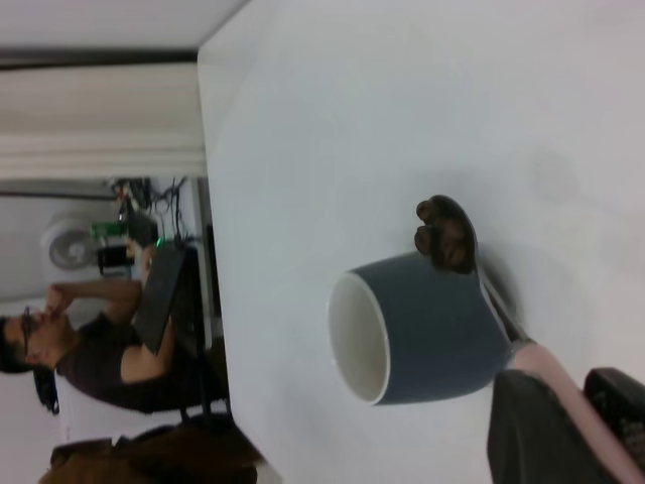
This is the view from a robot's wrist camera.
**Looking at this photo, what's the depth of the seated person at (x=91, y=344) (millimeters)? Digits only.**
2024

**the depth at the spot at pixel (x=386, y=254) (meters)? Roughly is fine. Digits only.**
0.48

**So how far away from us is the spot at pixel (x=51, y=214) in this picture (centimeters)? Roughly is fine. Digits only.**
250

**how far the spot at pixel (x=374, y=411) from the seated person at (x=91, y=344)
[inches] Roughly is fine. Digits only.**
67

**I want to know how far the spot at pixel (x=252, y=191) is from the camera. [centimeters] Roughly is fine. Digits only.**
76

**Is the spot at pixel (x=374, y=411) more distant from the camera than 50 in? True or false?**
False

